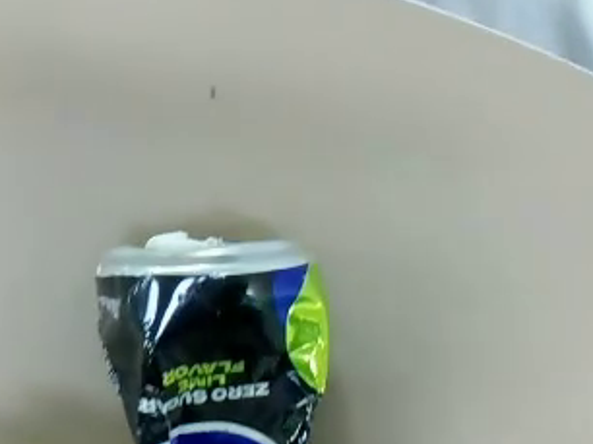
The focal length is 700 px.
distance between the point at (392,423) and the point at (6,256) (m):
0.130
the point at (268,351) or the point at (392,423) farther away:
point at (392,423)
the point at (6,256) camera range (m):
0.194
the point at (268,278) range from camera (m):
0.158
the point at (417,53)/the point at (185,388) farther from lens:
point at (417,53)
